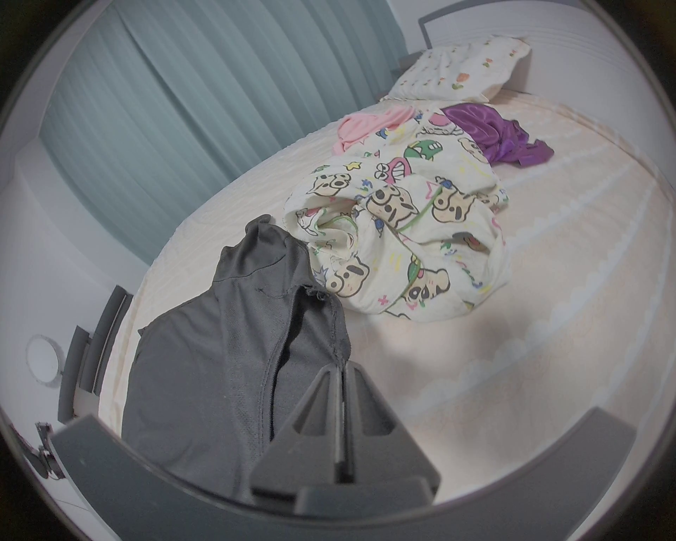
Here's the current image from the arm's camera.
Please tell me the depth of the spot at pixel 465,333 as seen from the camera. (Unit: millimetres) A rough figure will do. ~111 mm
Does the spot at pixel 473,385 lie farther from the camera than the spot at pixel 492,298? no
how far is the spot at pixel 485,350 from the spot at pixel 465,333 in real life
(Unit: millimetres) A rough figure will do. ~19 mm
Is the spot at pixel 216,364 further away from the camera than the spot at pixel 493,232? yes
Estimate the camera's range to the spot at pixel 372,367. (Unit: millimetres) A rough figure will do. ~125 mm
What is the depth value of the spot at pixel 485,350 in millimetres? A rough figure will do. ~98 mm
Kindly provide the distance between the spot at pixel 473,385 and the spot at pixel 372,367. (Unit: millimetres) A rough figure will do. ~72 mm
